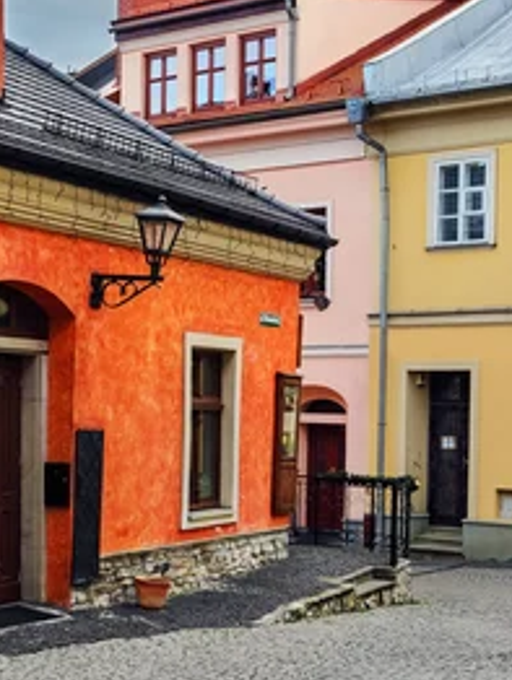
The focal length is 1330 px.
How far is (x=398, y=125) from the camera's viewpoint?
79.7ft

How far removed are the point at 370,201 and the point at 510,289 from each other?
3284 mm

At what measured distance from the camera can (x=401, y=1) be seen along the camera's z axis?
27698mm

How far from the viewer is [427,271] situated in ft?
78.5

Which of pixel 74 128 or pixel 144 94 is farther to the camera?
pixel 144 94

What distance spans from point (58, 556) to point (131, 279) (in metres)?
2.74

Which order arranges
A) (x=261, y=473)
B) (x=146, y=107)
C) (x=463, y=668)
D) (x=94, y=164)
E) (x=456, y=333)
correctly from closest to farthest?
1. (x=463, y=668)
2. (x=94, y=164)
3. (x=261, y=473)
4. (x=456, y=333)
5. (x=146, y=107)

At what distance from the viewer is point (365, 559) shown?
1701 cm

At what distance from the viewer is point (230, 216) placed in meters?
14.9

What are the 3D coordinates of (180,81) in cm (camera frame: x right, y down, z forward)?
(-158, -541, 2790)

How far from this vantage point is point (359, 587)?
1484 centimetres

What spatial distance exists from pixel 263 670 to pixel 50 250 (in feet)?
14.7

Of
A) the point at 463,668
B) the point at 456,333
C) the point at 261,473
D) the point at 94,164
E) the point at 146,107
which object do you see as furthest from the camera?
the point at 146,107

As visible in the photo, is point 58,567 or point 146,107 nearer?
point 58,567

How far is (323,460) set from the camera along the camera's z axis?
84.3ft

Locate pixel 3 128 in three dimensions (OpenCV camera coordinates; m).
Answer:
(-2.27, -1.91, 11.95)

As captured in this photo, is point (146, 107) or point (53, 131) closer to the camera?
point (53, 131)

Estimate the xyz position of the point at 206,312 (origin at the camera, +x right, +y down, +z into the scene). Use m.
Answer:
(-0.55, -0.30, 14.81)

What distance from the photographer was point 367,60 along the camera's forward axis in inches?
1019

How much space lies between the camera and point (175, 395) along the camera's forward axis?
1426cm

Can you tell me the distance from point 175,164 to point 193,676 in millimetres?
7041

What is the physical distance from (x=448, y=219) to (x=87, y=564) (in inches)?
509

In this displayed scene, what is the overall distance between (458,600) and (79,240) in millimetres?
6837
